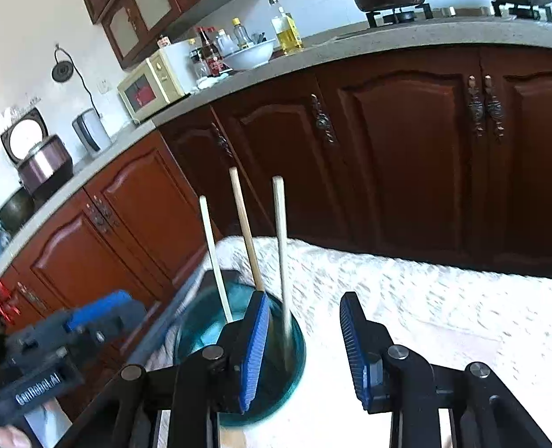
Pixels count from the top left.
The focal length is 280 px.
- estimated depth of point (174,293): 1.255 m
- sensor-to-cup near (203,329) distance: 0.242 m
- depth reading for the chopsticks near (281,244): 0.178 m
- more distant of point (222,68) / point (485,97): Point (222,68)
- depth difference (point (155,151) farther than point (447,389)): 1.045 m
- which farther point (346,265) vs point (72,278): Point (72,278)
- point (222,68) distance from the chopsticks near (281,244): 1.148 m
